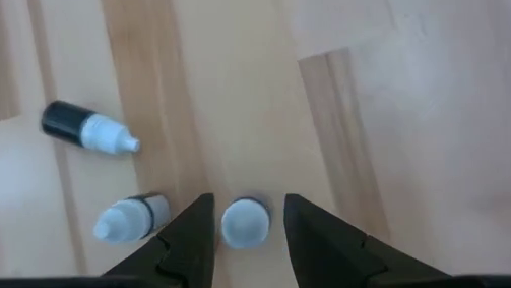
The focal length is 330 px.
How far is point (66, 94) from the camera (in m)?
0.177
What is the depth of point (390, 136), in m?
0.143
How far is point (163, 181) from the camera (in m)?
0.164
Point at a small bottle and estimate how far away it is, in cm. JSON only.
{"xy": [137, 215], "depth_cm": 13.3}
